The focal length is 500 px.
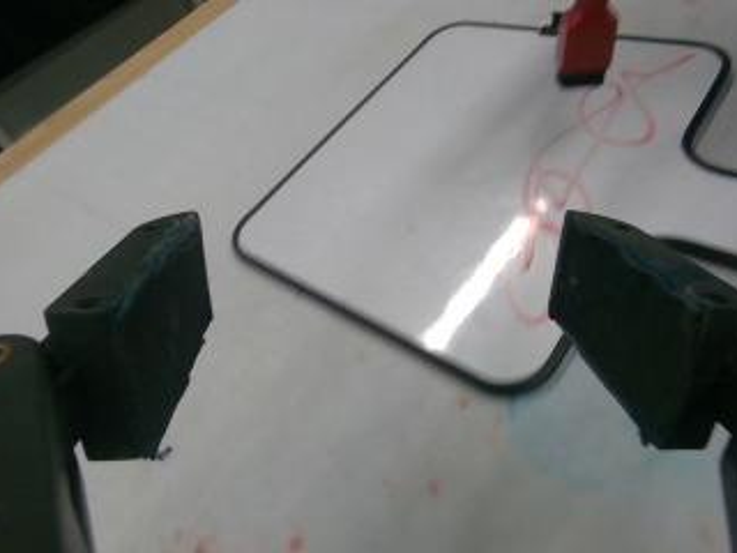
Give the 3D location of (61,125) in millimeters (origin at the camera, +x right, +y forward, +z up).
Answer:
(-265, 421, 130)

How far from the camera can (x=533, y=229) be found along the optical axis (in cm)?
19.8

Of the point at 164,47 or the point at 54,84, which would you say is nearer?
the point at 164,47

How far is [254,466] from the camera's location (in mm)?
169

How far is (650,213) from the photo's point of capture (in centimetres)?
18.9

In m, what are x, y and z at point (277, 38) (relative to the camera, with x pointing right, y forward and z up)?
(-0.069, 0.373, 0.179)

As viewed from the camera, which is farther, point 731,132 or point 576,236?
point 731,132

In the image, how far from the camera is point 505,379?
0.163 meters

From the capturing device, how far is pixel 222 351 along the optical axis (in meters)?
0.203

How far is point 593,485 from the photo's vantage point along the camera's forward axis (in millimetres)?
142

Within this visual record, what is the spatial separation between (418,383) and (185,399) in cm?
9.1

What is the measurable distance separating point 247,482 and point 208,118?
0.243 meters

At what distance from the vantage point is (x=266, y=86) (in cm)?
33.2

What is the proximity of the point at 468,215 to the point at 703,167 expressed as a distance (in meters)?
0.091

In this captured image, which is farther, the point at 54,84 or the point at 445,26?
the point at 54,84

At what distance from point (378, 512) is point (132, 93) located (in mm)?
363

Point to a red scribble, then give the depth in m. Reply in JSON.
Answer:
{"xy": [558, 173], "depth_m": 0.213}

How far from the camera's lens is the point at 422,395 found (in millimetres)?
170
